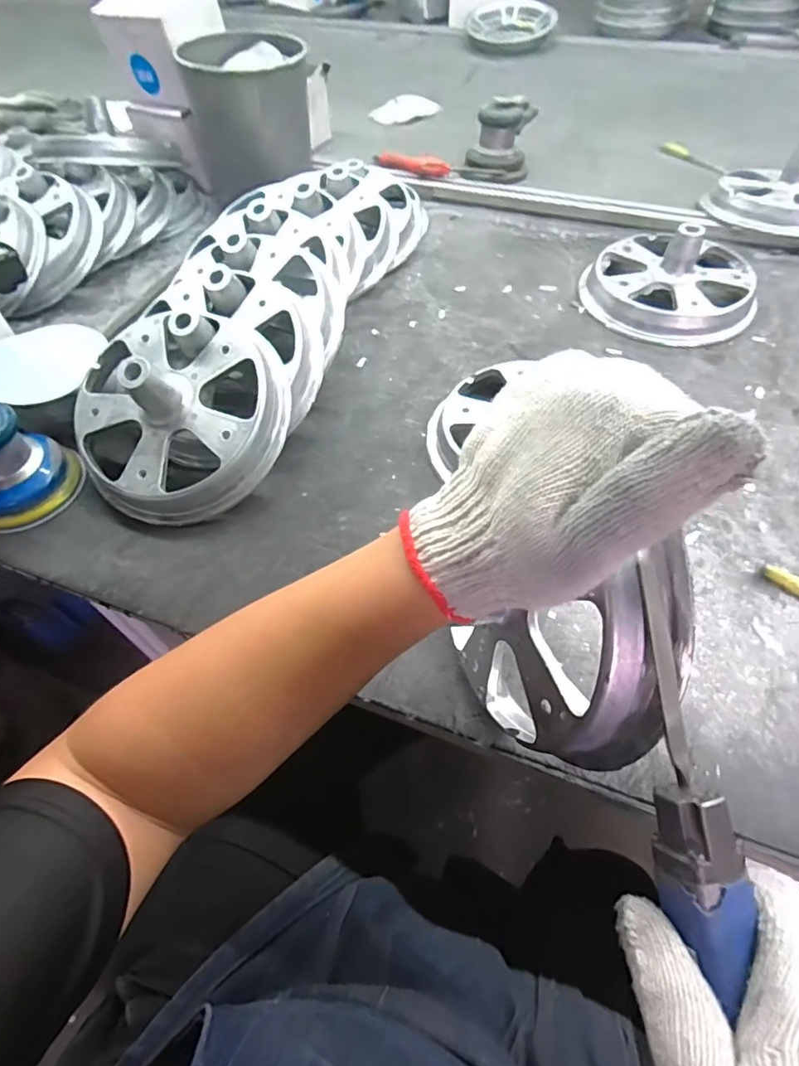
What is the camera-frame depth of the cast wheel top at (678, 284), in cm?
63.1
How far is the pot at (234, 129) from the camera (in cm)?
76.3
